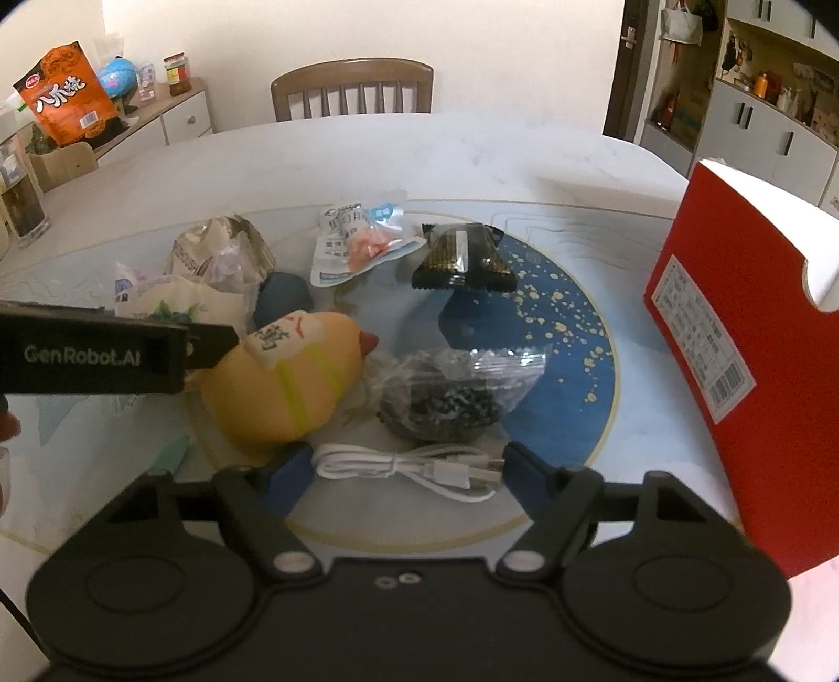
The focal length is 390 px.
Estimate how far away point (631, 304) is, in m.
0.23
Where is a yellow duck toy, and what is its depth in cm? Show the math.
Position in the image: (294, 373)
Edge pixels: (260, 329), (318, 429)
Size in pixels = sqrt((318 - 260)**2 + (429 - 329)**2) = 116 px
Physical size ~ 4.4 cm
Distance = focal length * physical size / size in pixels = 390 * 4.4 / 116 = 14.8 cm
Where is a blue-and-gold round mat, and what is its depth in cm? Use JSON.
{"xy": [567, 336], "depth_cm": 21.2}
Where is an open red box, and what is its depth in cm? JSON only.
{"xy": [745, 336], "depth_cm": 14.0}
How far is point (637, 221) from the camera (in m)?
0.32
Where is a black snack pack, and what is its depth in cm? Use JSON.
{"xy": [462, 257], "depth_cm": 20.6}
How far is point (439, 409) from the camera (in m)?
0.14
